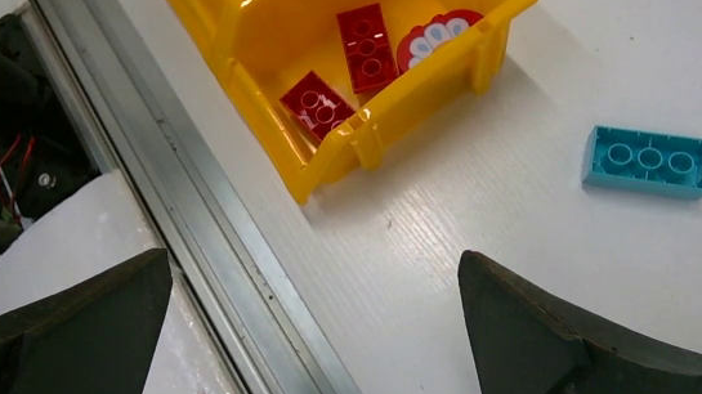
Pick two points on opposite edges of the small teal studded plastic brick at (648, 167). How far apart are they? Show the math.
Physical span ≈ 3.5 cm
Edges: (646, 192), (653, 133)
Span in pixels = sqrt((653 - 646)^2 + (192 - 133)^2) = 59 px
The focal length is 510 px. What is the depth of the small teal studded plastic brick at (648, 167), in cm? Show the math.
Depth = focal length * physical span / span in pixels = 510 * 3.5 / 59 = 30.3 cm
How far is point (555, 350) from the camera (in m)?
0.084
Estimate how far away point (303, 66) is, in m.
0.376
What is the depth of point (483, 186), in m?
0.329
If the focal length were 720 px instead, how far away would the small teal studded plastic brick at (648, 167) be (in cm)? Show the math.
Depth = focal length * physical span / span in pixels = 720 * 3.5 / 59 = 42.7 cm
